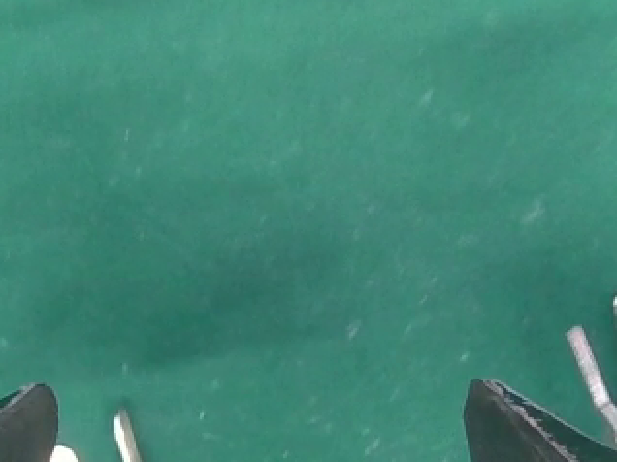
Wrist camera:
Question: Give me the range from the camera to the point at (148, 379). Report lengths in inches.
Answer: 8 inches

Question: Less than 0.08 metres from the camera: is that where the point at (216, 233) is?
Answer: no

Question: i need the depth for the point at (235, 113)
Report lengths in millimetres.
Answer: 197 millimetres

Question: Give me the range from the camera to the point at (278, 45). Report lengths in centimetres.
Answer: 20 centimetres

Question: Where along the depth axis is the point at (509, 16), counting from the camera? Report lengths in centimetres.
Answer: 21 centimetres

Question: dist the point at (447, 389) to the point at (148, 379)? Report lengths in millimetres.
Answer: 87 millimetres

